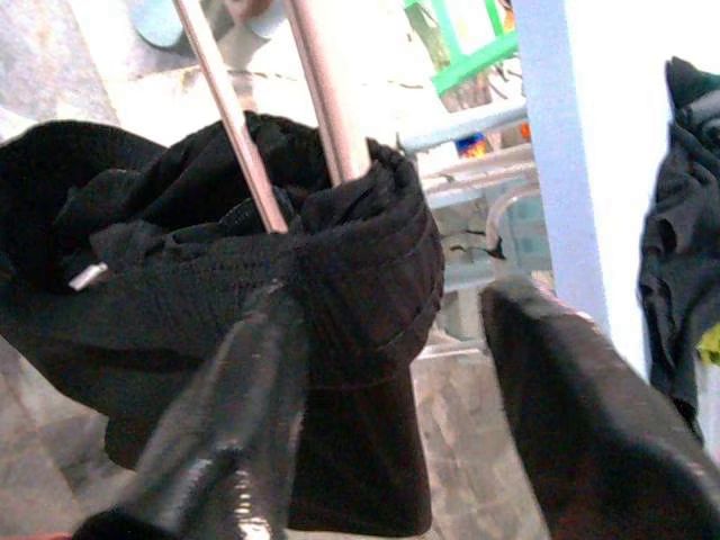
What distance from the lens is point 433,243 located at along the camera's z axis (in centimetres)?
10.8

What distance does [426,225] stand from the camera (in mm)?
105

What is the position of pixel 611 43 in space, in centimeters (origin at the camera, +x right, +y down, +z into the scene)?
(21.0, -18.6, 37.8)

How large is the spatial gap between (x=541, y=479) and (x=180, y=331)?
9.4 cm

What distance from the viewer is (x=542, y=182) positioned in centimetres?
37.1

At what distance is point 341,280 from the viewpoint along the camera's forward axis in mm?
96

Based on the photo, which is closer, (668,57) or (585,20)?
(585,20)

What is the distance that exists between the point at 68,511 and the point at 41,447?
11.9cm

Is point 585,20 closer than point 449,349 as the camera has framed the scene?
Yes

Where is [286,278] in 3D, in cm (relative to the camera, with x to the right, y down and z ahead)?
(-1.6, 0.3, 9.6)

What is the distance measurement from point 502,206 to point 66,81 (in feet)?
2.49

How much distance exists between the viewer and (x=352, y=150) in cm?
10.7

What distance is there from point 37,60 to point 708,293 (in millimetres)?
952

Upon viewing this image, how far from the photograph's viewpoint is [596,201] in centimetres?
35.3

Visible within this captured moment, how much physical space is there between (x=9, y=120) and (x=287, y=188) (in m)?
0.78

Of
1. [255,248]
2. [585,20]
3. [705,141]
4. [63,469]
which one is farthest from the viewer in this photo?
[63,469]

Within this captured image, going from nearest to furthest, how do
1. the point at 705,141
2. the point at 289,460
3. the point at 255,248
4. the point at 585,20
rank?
the point at 289,460 → the point at 255,248 → the point at 585,20 → the point at 705,141

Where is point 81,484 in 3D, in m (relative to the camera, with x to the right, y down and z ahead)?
(-0.467, 0.366, 0.756)

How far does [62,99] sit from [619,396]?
2.938 feet

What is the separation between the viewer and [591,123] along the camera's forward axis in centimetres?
34.5

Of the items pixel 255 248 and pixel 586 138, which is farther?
pixel 586 138

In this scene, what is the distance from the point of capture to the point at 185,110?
2.829 feet

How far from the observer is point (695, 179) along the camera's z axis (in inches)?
19.09
